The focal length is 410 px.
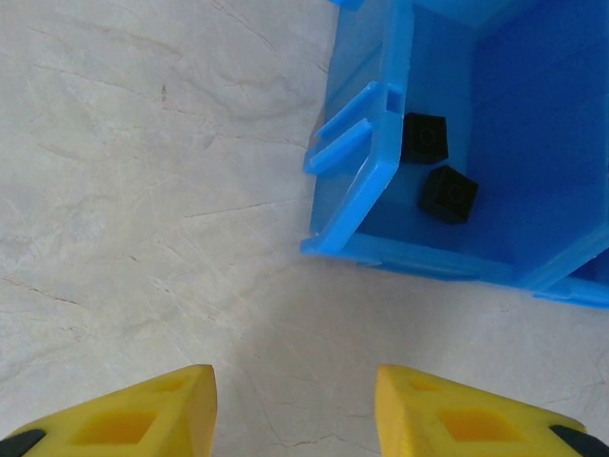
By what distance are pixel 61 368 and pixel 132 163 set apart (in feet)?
0.411

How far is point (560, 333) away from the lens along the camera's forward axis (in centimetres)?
35.3

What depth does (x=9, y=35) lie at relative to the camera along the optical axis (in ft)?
0.760

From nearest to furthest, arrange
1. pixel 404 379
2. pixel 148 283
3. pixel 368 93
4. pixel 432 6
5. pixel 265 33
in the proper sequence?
pixel 404 379, pixel 368 93, pixel 148 283, pixel 265 33, pixel 432 6

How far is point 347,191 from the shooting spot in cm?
20.0

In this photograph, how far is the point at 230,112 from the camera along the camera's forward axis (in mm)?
273

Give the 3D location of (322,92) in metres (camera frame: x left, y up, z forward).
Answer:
(-0.013, 0.100, 0.299)

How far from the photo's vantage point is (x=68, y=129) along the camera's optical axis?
23.7cm

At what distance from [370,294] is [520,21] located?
0.772 feet

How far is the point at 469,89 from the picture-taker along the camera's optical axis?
0.346 metres

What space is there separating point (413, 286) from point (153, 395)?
0.258 metres

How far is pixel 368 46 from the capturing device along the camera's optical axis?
0.222 metres

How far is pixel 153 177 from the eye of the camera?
0.251 meters

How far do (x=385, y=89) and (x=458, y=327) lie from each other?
0.687 feet

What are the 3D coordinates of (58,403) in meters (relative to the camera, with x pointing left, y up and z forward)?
(0.137, -0.097, 0.218)

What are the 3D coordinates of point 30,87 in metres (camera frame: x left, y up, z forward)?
(0.161, 0.083, 0.232)

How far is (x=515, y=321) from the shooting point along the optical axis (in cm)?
33.8

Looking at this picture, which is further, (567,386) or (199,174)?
(567,386)

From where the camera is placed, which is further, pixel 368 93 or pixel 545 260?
pixel 545 260

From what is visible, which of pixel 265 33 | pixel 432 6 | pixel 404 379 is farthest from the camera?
pixel 432 6

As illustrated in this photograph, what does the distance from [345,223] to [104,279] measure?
145mm

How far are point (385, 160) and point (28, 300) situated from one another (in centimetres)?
20.5

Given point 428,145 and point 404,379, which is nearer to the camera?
point 404,379
